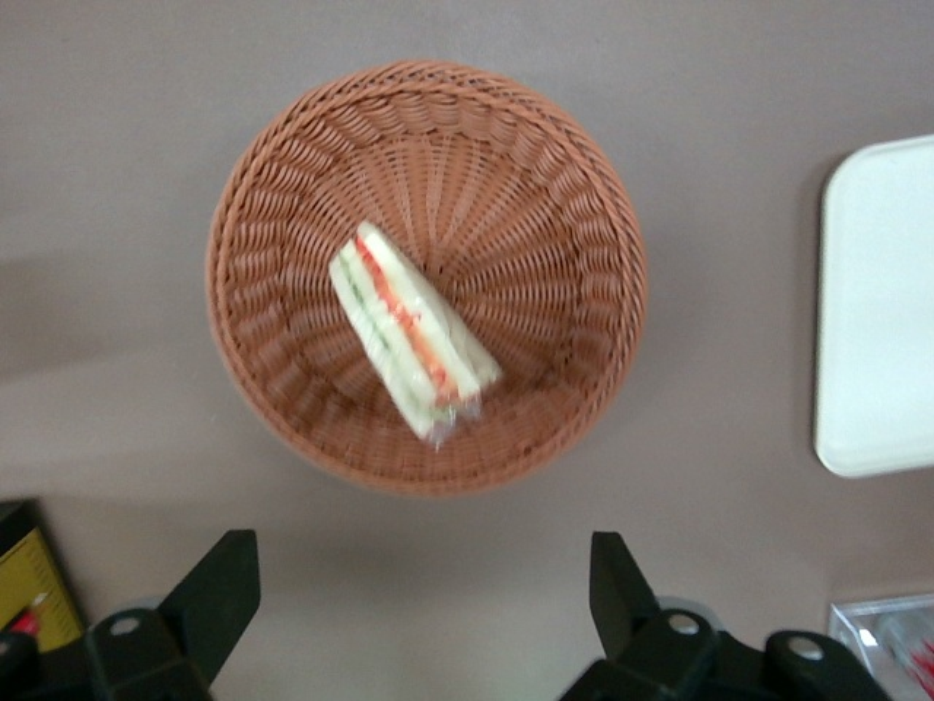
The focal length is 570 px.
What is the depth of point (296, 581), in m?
0.513
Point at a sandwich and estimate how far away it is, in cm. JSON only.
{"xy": [409, 330], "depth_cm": 34.3}
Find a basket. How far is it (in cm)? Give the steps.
Location: (263, 380)
Edge pixels: (220, 347), (633, 210)
Apparent size = √((633 − 220)² + (347 − 210)²) = 435 px
True size ≈ 28.6 cm
Distance = focal length × true size / apparent size = 570 × 28.6 / 435 = 37.5 cm
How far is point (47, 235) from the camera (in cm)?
41.1
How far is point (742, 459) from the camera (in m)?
0.479
